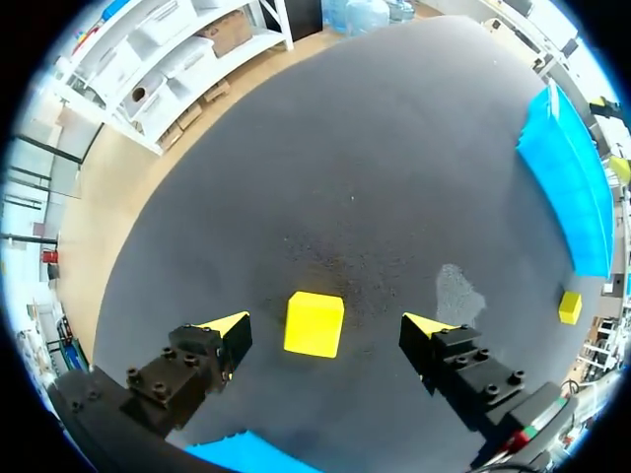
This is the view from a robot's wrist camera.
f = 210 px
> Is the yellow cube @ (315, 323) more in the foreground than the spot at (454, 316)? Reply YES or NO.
YES
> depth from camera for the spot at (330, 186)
13.9 centimeters
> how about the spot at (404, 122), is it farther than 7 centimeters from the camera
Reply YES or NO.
YES
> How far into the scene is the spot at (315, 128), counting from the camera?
14.2 centimeters
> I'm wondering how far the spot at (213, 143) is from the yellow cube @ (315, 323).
16.0 centimeters
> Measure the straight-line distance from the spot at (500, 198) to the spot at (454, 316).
11.3 centimeters
